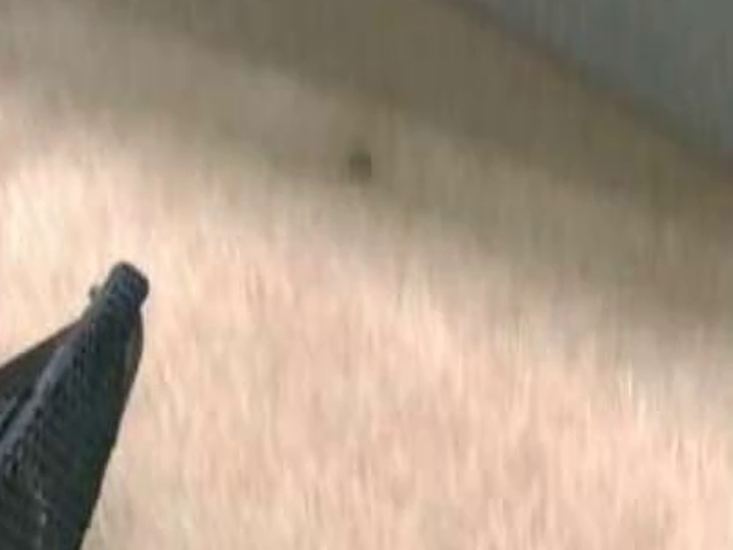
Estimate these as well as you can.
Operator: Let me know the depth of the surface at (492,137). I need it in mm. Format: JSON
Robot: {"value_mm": 455}
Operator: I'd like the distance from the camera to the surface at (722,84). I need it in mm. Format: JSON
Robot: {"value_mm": 429}
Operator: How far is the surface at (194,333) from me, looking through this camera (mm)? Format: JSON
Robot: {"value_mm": 373}
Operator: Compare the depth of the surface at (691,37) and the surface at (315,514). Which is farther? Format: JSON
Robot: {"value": "surface at (691,37)"}
